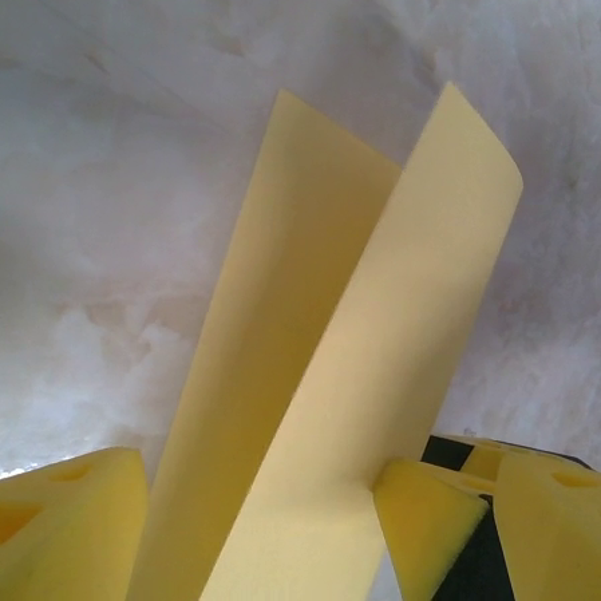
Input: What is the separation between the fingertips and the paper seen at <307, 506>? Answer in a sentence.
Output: I estimate 5.0 centimeters.
